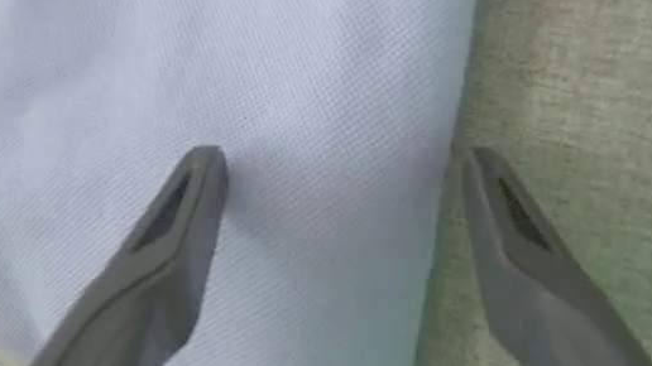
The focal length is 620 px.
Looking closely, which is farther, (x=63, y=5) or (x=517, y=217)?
(x=63, y=5)

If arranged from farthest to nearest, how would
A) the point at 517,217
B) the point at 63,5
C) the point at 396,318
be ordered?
1. the point at 63,5
2. the point at 396,318
3. the point at 517,217

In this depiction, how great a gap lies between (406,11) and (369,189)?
0.03m

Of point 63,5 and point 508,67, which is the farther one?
point 63,5

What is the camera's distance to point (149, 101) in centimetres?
14.1

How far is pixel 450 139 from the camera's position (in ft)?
0.36

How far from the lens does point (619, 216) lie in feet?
0.33

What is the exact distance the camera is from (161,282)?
0.08 meters

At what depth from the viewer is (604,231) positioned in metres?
0.10

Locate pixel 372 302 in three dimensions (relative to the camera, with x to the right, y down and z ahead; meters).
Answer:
(0.008, 0.021, 0.117)

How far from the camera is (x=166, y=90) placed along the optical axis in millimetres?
139

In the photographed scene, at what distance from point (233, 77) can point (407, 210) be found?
0.147 ft

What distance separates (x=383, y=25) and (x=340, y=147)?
0.02m

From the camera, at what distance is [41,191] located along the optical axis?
158mm

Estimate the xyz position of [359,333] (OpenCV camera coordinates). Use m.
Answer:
(0.006, 0.027, 0.118)

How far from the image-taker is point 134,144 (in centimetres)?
14.3

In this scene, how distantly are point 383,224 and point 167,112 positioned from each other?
0.06 m

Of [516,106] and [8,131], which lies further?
[8,131]

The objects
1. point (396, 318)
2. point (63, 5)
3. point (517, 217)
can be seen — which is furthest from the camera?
point (63, 5)

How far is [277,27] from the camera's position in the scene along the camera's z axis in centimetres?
11.9

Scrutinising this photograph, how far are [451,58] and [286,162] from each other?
35mm

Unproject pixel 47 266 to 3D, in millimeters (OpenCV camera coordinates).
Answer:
(-69, 20, 159)

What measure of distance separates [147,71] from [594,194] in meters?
0.10
